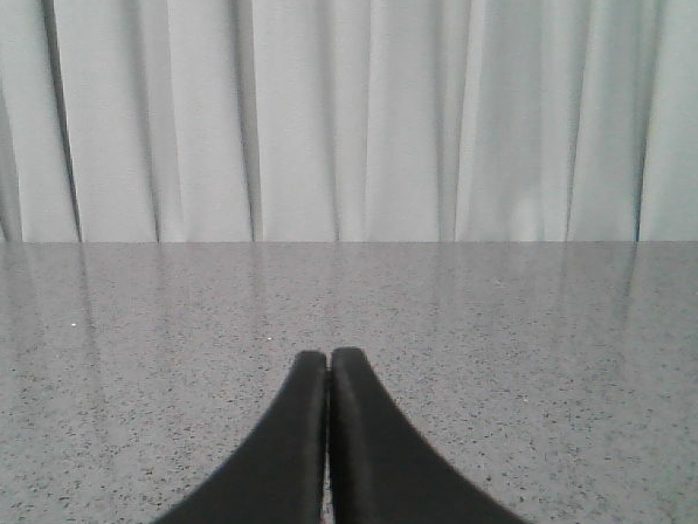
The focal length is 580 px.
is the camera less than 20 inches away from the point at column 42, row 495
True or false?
true
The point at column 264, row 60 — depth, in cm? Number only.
71.8
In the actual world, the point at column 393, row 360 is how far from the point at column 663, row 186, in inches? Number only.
19.8
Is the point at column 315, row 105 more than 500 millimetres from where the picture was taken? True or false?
true
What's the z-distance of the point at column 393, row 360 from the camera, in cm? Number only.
45.6
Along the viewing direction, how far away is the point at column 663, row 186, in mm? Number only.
756
